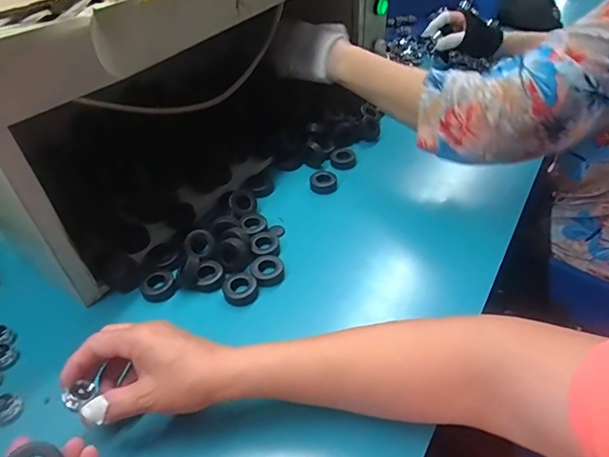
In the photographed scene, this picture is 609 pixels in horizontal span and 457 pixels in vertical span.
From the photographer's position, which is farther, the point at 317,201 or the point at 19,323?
the point at 317,201

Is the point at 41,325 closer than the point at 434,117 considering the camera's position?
Yes

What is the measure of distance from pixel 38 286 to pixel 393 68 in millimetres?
513

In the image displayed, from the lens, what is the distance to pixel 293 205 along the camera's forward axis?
1.977 feet

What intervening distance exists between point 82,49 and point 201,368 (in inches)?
11.25

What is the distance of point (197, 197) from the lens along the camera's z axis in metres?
0.61

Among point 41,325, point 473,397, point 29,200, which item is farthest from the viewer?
point 41,325

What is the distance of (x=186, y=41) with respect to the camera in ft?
1.54

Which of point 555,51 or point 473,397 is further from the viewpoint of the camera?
point 555,51

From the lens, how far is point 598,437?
9.52 inches

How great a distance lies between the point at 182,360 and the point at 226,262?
18.1cm

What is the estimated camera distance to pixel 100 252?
492 millimetres

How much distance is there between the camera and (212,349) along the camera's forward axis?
1.147 feet

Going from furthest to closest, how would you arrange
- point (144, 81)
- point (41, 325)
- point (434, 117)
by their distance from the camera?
point (144, 81) → point (434, 117) → point (41, 325)

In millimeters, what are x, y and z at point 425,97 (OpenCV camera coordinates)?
(147, -159, 537)

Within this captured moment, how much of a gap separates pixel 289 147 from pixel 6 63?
397 millimetres

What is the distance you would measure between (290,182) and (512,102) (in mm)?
304

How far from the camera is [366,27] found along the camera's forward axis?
0.83 meters

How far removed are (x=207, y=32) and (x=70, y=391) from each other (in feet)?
1.25

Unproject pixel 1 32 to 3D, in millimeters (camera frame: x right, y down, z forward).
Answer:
(-229, -149, 335)

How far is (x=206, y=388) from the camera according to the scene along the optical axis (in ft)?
1.08

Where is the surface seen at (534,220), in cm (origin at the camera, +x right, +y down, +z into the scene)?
(38.7, -1.3, 74.5)

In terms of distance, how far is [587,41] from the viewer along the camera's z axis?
0.48 metres
